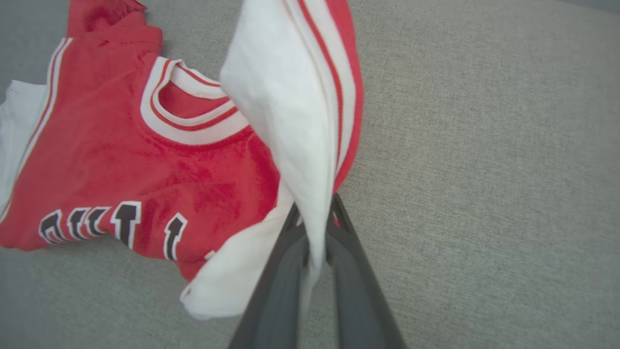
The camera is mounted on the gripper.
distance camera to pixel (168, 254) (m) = 0.14
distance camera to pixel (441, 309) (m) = 0.14
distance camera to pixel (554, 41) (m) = 0.19
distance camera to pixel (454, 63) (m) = 0.19
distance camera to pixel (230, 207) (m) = 0.15
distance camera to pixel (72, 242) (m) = 0.17
